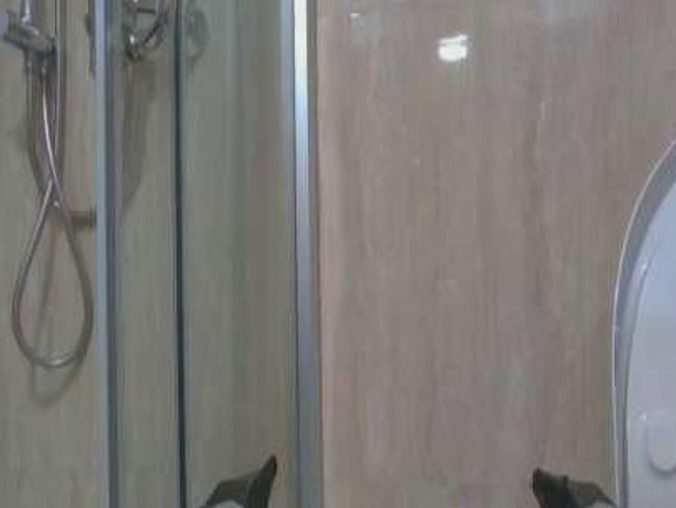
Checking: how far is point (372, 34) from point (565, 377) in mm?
About 538 millimetres apart.
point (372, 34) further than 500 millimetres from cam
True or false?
true
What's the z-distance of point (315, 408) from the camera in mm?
Point (315, 408) sits about 893 millimetres away.
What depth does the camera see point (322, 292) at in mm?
Looks like 926 millimetres.
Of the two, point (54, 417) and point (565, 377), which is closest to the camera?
Point (565, 377).
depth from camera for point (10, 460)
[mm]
Roughly 987 millimetres from the viewpoint.
